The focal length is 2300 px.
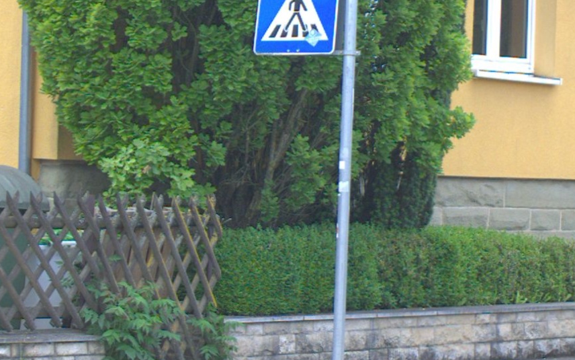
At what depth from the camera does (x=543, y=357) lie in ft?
64.9

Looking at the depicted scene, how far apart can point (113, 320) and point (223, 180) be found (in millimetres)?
2377

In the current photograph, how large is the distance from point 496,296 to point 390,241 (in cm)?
162

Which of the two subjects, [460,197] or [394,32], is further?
[460,197]

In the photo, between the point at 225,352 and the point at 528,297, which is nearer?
the point at 225,352

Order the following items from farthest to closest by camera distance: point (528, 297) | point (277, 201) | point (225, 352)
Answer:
1. point (528, 297)
2. point (277, 201)
3. point (225, 352)

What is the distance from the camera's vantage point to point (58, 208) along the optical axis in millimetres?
15449

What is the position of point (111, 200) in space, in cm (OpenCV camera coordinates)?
(-141, 16, 1838)

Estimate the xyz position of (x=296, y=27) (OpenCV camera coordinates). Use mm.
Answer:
(58, -998, 15258)

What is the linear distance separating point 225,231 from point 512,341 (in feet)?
11.9

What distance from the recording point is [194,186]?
55.4ft

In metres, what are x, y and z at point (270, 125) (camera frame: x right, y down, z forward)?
(-0.13, -0.40, 17.34)

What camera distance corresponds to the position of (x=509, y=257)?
783 inches

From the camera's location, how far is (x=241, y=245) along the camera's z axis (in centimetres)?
1706

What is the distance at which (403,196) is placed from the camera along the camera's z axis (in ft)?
62.5

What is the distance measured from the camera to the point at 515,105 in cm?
2140

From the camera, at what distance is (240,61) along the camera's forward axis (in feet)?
54.7

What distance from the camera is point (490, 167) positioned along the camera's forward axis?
21.2m

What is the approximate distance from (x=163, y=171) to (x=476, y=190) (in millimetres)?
5192

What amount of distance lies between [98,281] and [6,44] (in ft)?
12.5

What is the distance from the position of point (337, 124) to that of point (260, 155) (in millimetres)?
748

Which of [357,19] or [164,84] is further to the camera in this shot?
[164,84]

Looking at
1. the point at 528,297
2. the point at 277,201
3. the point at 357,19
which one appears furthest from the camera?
the point at 528,297
